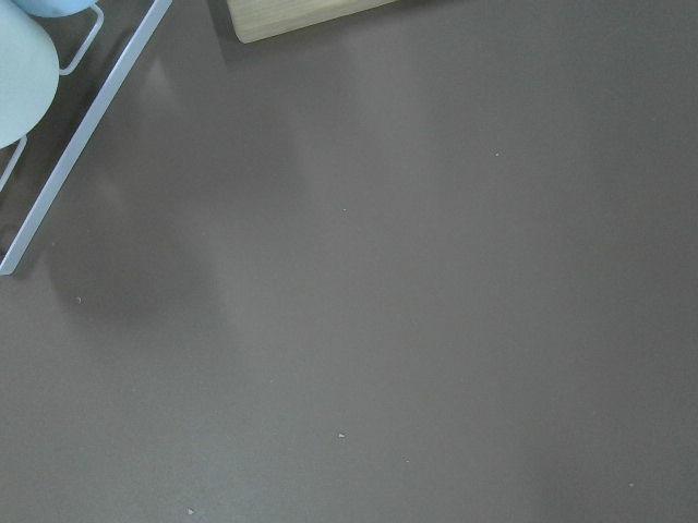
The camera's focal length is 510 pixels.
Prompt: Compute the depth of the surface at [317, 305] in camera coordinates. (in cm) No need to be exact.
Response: About 32 cm.

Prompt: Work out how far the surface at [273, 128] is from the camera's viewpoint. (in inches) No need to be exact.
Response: About 12 in from the camera.

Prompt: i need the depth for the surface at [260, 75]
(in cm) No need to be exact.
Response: About 31 cm.

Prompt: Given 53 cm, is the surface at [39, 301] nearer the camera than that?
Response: yes

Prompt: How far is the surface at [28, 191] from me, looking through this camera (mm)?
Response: The surface at [28, 191] sits about 313 mm away.

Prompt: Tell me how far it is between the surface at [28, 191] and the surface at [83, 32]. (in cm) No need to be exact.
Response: Around 10 cm, point to point.

